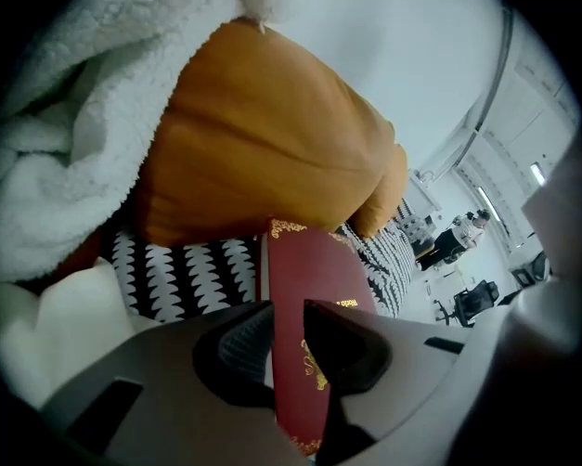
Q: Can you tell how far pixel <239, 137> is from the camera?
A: roughly 12.2 centimetres
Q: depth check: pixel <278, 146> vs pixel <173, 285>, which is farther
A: pixel <173, 285>
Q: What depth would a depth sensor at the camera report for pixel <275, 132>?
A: roughly 13.2 centimetres
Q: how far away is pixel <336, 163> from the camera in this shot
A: roughly 20.2 centimetres
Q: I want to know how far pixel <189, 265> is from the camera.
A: roughly 19.7 centimetres
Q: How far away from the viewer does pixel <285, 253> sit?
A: roughly 16.5 centimetres
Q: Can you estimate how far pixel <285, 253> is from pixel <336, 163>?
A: roughly 16.0 centimetres
